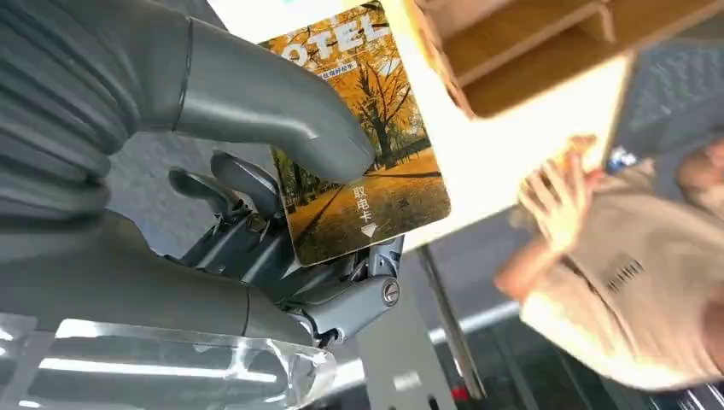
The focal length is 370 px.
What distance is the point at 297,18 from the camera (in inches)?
12.07

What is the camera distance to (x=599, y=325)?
25.91 inches

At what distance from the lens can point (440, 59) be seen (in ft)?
0.821

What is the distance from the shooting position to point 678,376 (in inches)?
23.84

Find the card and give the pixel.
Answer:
[401,190]

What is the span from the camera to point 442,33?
0.288 metres
